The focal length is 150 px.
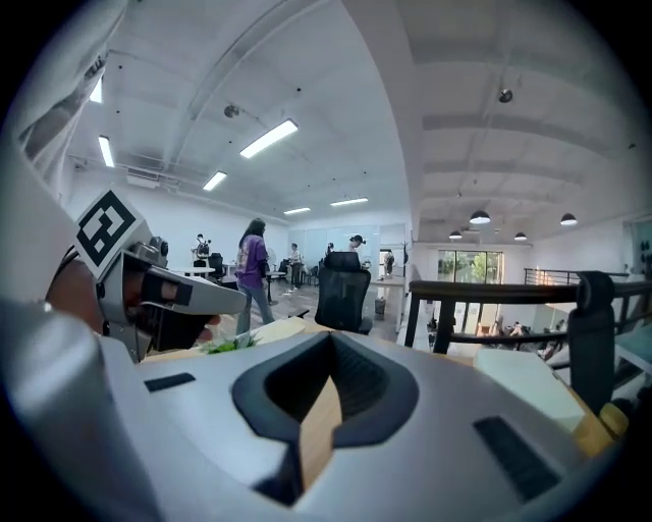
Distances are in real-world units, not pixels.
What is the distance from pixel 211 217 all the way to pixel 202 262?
159.0 centimetres

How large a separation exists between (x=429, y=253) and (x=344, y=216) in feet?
14.385

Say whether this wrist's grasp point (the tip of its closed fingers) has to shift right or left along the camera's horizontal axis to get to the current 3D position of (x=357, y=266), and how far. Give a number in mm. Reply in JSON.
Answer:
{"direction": "right", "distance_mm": 235}

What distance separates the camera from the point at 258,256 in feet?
6.135

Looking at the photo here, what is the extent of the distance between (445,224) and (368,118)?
5668mm

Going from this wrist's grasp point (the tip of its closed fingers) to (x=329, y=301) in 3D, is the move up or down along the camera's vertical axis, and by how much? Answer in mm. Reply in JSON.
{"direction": "down", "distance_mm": 370}

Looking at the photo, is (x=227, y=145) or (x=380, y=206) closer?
(x=227, y=145)

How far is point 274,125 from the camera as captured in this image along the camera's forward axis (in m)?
2.370

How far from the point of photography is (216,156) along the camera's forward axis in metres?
2.982

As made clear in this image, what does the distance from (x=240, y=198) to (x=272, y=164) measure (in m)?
1.941

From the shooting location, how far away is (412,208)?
2769mm

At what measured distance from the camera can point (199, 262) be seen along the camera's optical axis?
3.583m

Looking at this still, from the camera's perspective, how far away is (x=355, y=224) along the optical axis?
219.75 inches

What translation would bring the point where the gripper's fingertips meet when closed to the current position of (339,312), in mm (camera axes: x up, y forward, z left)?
(-464, 1263, -78)

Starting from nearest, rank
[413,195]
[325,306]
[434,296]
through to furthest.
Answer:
[434,296], [325,306], [413,195]

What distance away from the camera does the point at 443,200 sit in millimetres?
4470

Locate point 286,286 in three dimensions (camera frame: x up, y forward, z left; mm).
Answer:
(-1118, 5477, 1677)

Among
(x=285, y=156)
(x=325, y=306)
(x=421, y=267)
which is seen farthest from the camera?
(x=421, y=267)

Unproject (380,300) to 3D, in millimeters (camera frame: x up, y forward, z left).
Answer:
(-865, 2909, -965)

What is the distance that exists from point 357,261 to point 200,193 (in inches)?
204.53

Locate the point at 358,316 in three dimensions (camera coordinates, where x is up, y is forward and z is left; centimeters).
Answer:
(-53.7, 131.2, -23.4)

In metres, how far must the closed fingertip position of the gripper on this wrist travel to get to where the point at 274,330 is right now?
0.554

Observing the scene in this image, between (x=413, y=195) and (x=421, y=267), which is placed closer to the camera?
(x=413, y=195)

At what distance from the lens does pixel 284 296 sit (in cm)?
411.4

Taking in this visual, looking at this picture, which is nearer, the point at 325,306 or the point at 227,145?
the point at 325,306

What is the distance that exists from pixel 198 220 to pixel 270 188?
8.999 ft

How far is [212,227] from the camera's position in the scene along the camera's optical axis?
14.022 ft
